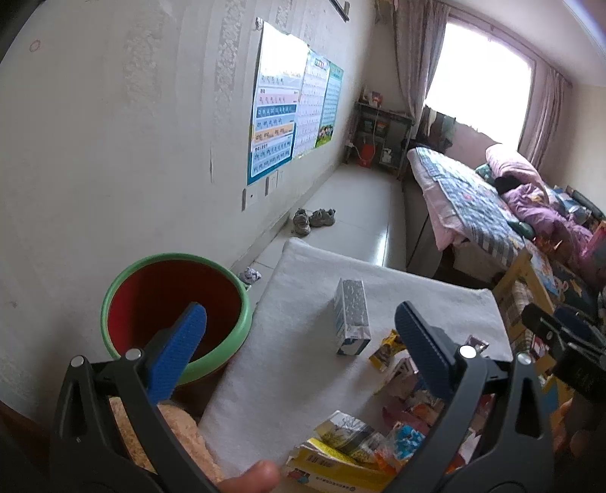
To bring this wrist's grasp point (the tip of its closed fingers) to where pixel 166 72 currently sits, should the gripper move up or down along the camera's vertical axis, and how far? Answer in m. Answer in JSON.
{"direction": "up", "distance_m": 0.355}

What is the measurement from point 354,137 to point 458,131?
1.343 m

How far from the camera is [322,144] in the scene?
1515 millimetres

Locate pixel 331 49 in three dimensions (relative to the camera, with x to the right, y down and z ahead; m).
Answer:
(0.169, -1.075, 1.008)

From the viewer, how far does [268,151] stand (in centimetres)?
85.8

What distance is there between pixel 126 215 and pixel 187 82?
11.96 inches

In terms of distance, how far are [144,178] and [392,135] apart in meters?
2.722

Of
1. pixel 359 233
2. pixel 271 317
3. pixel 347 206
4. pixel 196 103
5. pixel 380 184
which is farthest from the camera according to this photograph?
pixel 380 184

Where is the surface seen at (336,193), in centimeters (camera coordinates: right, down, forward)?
(27.2, -35.1, 179.1)

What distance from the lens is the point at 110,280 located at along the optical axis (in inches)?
13.94

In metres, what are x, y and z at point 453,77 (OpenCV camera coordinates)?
(1.816, -1.914, 1.835)

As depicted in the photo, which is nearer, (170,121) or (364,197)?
(170,121)

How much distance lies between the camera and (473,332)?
34.2 cm

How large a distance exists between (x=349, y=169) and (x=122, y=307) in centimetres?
233.2

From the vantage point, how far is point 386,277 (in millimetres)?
440

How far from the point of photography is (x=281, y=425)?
0.208m

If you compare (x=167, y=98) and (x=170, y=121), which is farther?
(x=170, y=121)

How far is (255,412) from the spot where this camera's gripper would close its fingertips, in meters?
0.199

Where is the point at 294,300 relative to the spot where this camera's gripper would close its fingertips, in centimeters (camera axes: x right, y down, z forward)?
(-1.2, 6.6, 23.7)

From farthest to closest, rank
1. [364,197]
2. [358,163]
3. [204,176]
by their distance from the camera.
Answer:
[358,163] → [364,197] → [204,176]

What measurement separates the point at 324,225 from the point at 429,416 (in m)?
1.225

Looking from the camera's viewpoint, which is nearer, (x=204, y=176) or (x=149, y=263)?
(x=149, y=263)

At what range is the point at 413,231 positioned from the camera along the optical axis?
122.5 cm

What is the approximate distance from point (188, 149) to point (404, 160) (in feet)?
7.988

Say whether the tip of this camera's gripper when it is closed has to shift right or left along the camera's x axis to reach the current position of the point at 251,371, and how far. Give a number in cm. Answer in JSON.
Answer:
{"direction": "left", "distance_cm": 6.4}

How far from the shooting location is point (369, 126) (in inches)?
95.41

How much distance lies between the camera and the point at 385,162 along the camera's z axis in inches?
96.72
